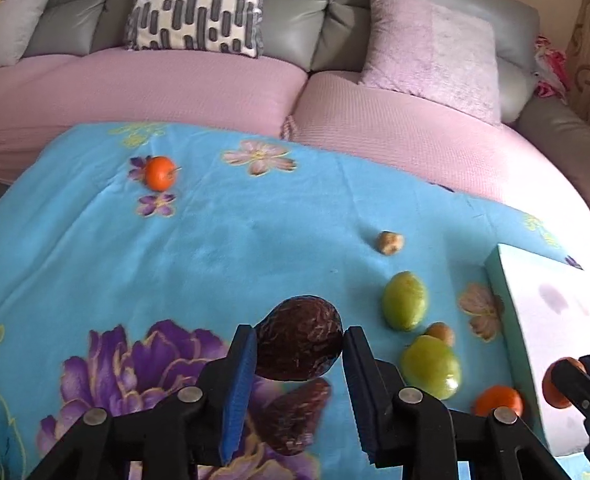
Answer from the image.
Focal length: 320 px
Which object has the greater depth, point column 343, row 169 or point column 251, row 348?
point column 343, row 169
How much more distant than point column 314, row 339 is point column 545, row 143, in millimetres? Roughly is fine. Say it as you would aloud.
six hundred one millimetres
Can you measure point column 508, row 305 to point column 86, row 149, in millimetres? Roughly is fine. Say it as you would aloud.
five hundred one millimetres
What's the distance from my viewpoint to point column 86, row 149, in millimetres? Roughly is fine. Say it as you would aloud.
three hundred thirty-one millimetres
